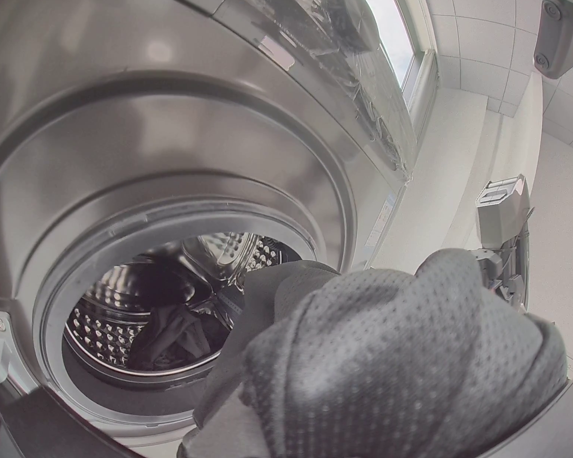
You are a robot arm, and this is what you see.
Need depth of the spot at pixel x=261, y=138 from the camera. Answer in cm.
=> 12.0 centimetres
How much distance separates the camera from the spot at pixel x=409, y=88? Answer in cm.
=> 156.5 centimetres
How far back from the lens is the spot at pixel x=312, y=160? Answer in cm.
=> 15.5 centimetres
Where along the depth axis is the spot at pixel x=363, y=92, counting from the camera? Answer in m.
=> 0.138 metres
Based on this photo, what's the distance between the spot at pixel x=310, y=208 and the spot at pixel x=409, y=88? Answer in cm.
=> 243.0 centimetres
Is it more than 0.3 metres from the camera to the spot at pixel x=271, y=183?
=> No
